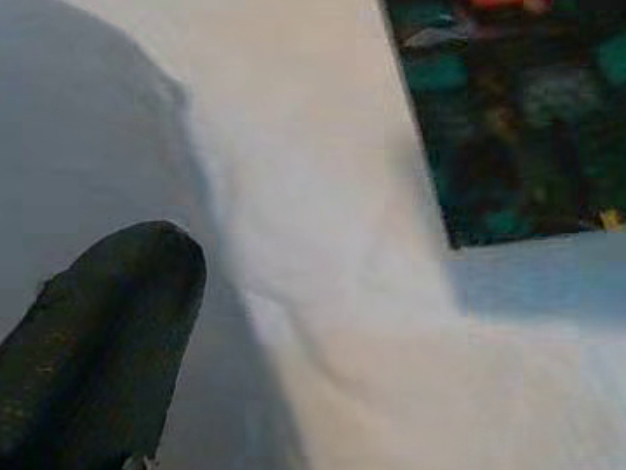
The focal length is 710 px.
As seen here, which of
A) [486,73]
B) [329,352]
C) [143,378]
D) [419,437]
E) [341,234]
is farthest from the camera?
[341,234]

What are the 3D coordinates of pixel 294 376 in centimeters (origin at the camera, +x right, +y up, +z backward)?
(-0.8, -6.7, -34.1)

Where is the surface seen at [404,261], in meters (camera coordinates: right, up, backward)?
(0.047, -0.014, -0.359)

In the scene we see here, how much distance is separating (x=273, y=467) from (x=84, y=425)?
20.6cm

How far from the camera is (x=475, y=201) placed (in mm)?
284

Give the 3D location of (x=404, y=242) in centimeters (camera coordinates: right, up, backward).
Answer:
(4.8, -0.4, -36.8)

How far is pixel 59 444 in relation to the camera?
6.5 cm

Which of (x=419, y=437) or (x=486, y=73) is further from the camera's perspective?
(x=419, y=437)

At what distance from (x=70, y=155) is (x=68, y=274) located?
0.683 feet

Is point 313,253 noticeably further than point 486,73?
Yes

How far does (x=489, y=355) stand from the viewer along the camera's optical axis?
0.31 metres

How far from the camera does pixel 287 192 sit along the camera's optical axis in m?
0.42

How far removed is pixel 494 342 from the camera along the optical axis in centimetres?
31.6

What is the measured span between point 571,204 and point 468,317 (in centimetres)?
8.5

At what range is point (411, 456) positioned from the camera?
30.0cm

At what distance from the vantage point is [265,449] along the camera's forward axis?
0.26 metres

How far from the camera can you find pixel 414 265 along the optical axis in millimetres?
355

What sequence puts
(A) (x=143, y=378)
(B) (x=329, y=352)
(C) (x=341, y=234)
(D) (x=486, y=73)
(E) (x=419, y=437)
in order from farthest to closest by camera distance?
(C) (x=341, y=234) > (B) (x=329, y=352) > (E) (x=419, y=437) > (D) (x=486, y=73) > (A) (x=143, y=378)

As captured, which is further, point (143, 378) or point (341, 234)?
point (341, 234)

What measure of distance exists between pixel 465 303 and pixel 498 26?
5.32 inches

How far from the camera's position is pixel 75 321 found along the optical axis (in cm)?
7.5

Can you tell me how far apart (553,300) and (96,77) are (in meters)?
0.24
